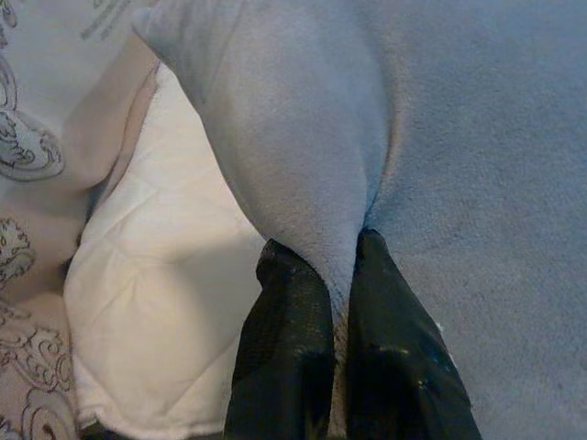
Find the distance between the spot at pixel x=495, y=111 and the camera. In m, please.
0.100 m
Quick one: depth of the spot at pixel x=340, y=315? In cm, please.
7.1 cm
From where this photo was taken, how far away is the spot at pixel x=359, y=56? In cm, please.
10.3 cm
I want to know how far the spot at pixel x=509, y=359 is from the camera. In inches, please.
3.4 in
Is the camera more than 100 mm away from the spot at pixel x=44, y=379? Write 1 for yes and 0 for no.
1
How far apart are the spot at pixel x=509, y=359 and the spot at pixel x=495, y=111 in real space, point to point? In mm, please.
64 mm
